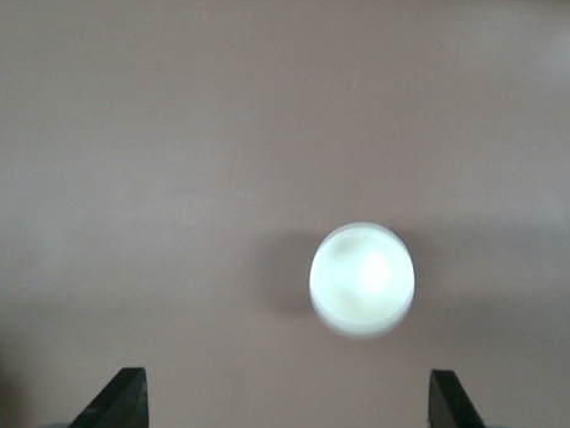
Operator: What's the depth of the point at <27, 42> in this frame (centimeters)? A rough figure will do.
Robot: about 45 cm
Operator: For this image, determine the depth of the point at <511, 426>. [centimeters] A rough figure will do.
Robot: about 42 cm
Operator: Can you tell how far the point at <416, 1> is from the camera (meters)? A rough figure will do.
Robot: about 0.44 m
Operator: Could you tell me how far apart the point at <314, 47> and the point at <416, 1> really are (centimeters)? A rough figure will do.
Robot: about 10 cm
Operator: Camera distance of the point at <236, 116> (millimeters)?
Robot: about 442 mm
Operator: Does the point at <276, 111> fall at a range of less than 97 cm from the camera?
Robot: yes
